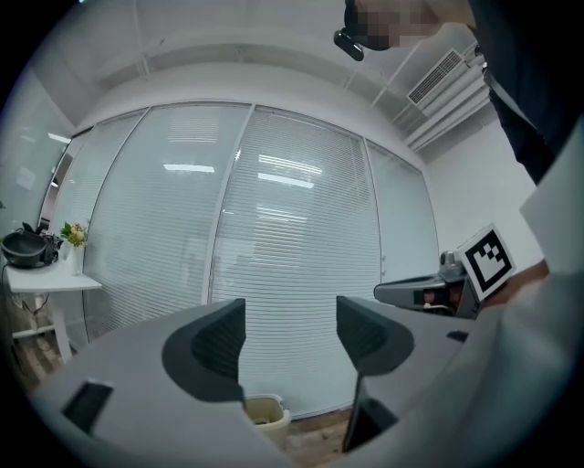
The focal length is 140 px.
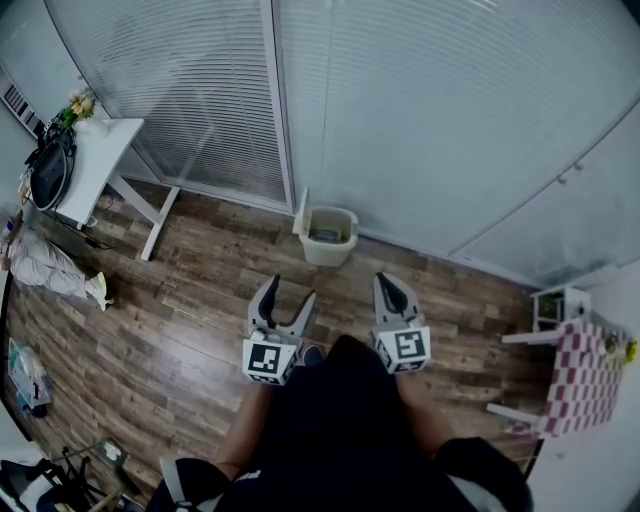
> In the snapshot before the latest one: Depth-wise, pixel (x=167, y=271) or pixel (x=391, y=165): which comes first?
pixel (x=167, y=271)
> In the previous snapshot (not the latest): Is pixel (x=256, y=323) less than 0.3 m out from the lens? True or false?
false
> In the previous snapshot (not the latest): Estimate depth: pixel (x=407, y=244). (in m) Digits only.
0.955
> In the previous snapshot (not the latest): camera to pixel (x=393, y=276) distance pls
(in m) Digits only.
0.851
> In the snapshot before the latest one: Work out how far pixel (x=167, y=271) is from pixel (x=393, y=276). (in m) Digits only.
1.379
